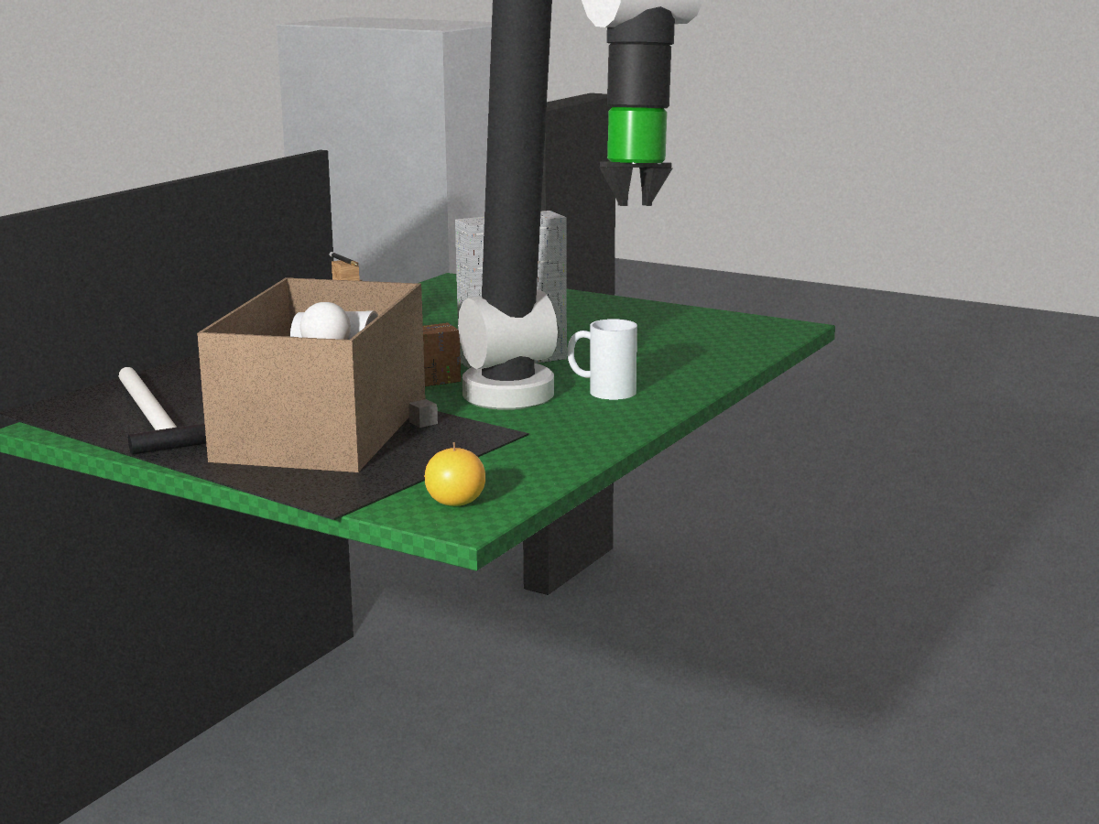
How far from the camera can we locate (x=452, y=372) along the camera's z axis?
2253 mm

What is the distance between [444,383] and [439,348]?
0.180ft

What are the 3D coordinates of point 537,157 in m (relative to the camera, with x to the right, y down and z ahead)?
(-0.016, -0.340, 2.032)

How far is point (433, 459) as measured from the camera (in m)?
1.779

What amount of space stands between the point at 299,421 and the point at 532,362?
0.406 meters

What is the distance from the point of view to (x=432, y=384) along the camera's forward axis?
2.245m

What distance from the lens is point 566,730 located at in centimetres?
297.6

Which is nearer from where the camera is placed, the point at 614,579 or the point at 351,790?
the point at 351,790

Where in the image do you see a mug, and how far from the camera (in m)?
(609, 358), 2.159 m

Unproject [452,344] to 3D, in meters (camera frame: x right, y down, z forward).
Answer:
(-0.142, -0.099, 2.240)

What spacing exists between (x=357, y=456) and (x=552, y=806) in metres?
1.086

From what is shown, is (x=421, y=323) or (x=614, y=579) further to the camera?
(x=614, y=579)

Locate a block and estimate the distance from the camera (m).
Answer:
(344, 271), 2.319 m

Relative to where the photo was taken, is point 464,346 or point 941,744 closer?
point 464,346

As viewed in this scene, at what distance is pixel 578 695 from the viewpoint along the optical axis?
122.31 inches

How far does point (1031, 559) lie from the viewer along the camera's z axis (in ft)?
12.247

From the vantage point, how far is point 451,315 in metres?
2.633

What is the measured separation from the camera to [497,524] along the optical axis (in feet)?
5.710

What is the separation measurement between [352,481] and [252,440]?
147 mm
